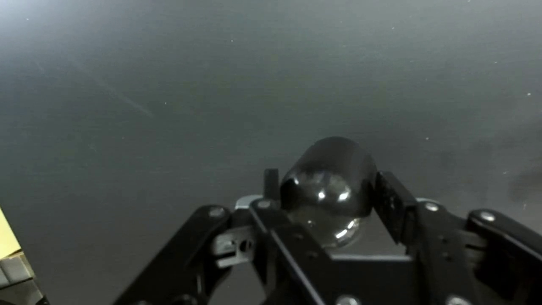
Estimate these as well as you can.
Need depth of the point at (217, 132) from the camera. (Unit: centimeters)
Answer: about 29.0cm
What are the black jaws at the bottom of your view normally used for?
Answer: They are used for gripping and holding objects.
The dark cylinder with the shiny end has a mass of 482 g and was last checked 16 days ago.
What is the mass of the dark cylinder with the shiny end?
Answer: The dark cylinder has a mass of 482 g.
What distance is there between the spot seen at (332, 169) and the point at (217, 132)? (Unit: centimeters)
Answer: about 15.1cm
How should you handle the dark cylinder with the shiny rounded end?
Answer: Grip its sides evenly so it doesn't slip.
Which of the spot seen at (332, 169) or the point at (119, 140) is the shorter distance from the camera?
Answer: the spot seen at (332, 169)
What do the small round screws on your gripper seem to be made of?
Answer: They seem to be made of metal.
